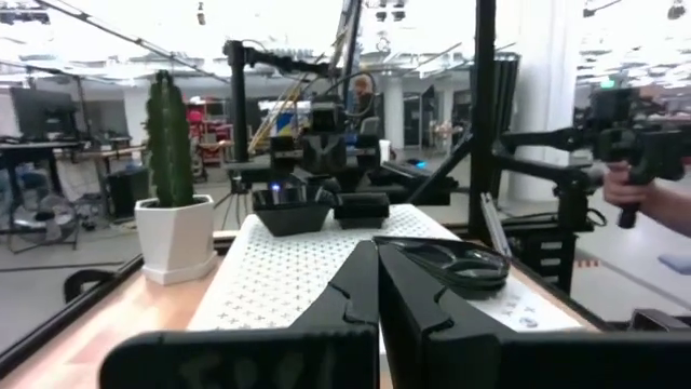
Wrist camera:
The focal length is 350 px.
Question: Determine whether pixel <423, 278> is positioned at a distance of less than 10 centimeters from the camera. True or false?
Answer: true

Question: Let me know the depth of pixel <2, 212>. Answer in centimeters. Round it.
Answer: 317 centimeters, roughly.

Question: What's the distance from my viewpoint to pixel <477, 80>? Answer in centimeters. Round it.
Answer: That's 72 centimeters.

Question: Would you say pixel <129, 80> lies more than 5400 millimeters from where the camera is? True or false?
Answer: false

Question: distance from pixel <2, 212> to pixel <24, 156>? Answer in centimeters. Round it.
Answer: Roughly 54 centimeters in a straight line.

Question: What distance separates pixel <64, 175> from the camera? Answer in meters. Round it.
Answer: Its depth is about 3.56 meters.

